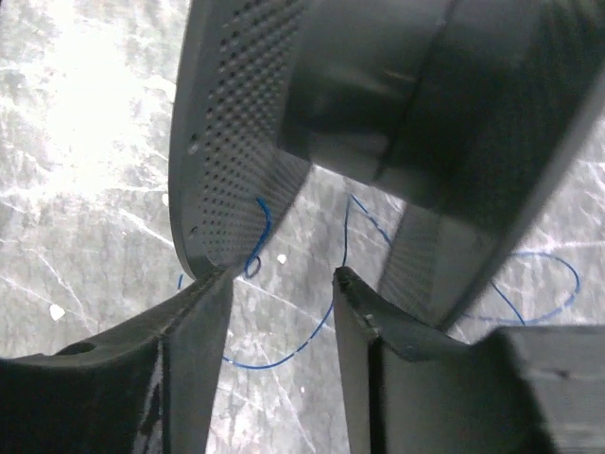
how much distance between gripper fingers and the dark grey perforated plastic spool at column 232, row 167 53 mm.
